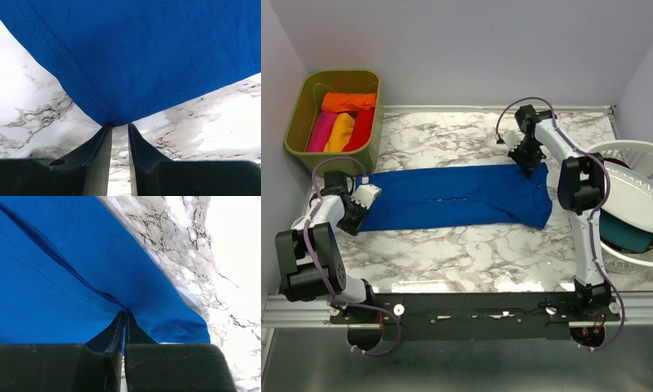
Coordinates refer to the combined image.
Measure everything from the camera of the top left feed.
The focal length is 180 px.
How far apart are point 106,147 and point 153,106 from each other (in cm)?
4.7

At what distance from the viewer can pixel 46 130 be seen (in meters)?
0.160

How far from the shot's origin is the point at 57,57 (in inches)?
4.77

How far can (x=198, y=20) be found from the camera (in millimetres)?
102

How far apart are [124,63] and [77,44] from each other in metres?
0.032

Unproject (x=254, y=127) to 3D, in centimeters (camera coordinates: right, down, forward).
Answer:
(9.6, 2.2, 14.1)

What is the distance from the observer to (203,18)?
0.331 feet

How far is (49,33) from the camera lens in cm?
11.4

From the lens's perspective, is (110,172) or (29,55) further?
(110,172)

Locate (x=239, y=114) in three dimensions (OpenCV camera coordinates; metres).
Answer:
(0.080, 0.012, 0.135)

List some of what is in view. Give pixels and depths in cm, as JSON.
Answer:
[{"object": "blue cloth", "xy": [153, 51], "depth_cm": 11.4}]

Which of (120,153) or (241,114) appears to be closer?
(241,114)

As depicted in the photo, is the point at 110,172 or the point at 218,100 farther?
the point at 110,172

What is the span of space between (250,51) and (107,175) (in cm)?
11.7

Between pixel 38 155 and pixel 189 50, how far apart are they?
0.172 meters

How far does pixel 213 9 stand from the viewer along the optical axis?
97mm

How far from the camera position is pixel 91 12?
10.4cm

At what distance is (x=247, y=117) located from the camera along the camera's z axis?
136 mm
